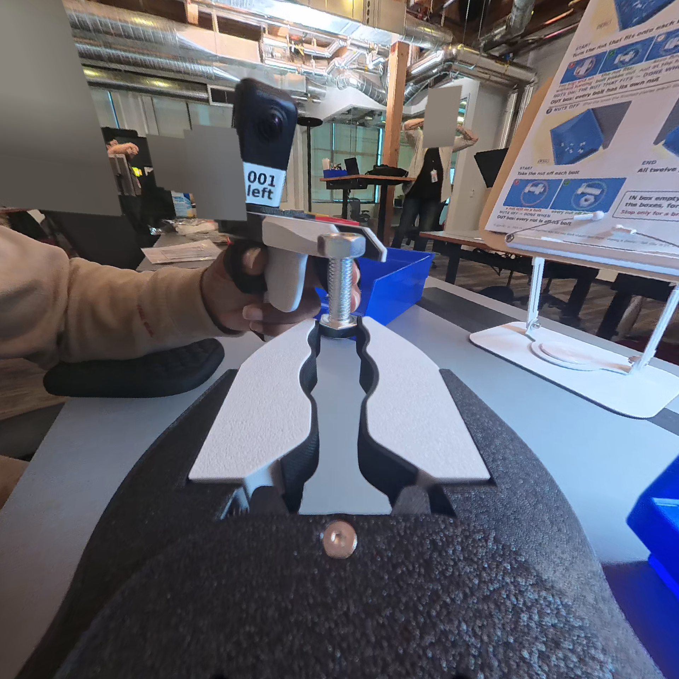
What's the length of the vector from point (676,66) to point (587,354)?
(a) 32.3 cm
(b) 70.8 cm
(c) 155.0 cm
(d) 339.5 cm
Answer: a
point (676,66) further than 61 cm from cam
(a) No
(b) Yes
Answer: a
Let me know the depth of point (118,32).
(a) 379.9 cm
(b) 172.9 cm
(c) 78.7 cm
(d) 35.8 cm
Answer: a
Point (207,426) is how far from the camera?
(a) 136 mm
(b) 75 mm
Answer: b
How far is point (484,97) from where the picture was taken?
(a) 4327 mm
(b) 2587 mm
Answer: a
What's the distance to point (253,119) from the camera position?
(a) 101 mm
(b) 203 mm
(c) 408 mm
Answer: b
